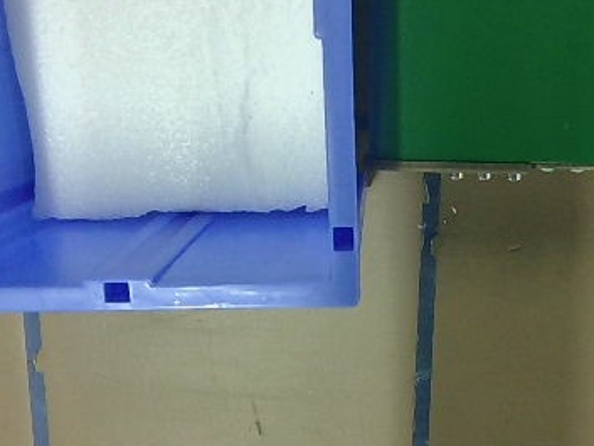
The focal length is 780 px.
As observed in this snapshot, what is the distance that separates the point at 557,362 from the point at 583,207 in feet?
0.321

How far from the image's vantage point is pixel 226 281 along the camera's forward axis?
0.330 meters

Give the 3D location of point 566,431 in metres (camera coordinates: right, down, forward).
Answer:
(0.169, 0.132, 0.475)

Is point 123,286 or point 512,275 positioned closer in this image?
point 123,286

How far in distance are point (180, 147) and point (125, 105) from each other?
0.115 ft

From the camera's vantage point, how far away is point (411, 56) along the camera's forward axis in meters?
0.362

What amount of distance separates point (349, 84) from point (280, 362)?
0.749ft

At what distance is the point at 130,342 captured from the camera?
491 mm

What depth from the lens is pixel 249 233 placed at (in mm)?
398

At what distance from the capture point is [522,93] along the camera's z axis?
35.9cm

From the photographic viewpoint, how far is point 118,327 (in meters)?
0.490

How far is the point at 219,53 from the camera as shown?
40.9 centimetres

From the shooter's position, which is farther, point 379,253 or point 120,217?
point 379,253

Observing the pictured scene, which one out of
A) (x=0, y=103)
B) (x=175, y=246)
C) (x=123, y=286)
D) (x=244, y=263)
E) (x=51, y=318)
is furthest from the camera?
(x=51, y=318)

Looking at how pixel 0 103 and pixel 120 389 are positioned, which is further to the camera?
pixel 120 389

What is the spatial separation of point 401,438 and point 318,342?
0.270 feet

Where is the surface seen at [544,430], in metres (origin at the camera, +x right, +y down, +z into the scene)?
(0.155, 0.130, 0.476)

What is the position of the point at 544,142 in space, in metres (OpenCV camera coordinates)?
(0.117, -0.039, 0.362)

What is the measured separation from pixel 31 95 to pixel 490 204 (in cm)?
25.7

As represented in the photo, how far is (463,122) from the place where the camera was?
1.194 ft

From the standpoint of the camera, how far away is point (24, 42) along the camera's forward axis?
16.41 inches

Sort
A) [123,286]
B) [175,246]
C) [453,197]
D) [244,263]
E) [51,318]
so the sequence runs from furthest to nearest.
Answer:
[51,318]
[453,197]
[175,246]
[244,263]
[123,286]

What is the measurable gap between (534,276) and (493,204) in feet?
0.168
